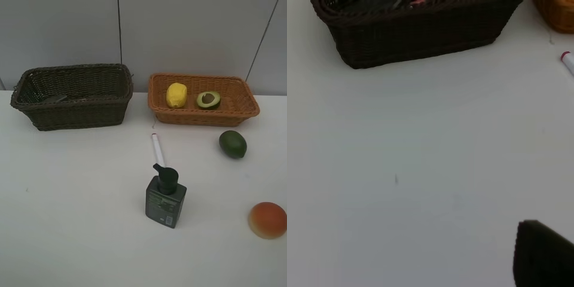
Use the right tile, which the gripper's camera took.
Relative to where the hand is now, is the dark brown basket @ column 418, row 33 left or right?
Right
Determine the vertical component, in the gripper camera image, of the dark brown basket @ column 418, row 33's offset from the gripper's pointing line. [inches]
Up by 1.0 in
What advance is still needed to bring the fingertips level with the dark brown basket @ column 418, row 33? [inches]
15.5 in
